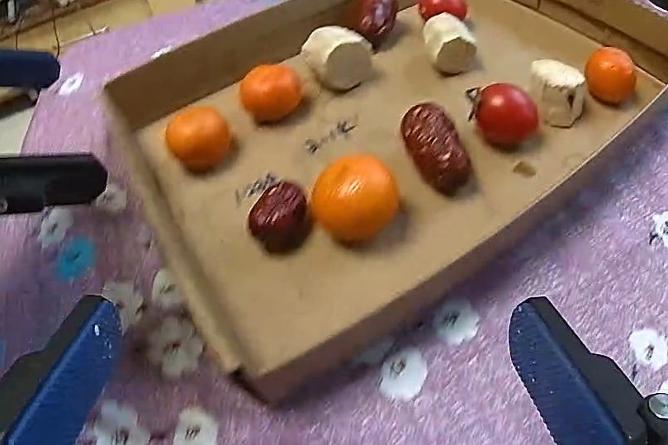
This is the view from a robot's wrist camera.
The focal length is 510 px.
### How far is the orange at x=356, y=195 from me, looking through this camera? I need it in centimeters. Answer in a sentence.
The orange at x=356, y=195 sits 19.9 centimeters from the camera.

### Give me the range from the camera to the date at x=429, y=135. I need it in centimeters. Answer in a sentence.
The camera sees the date at x=429, y=135 at a depth of 22.5 centimeters.

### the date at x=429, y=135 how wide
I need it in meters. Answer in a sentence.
In reality, the date at x=429, y=135 is 0.024 meters wide.

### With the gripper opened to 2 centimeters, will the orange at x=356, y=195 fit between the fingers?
no

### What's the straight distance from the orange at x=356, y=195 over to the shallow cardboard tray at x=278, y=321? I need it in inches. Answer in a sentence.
As the crow flies, the orange at x=356, y=195 to the shallow cardboard tray at x=278, y=321 is 2.3 inches.

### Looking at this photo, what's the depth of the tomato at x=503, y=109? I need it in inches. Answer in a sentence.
The distance from the camera to the tomato at x=503, y=109 is 9.1 inches.

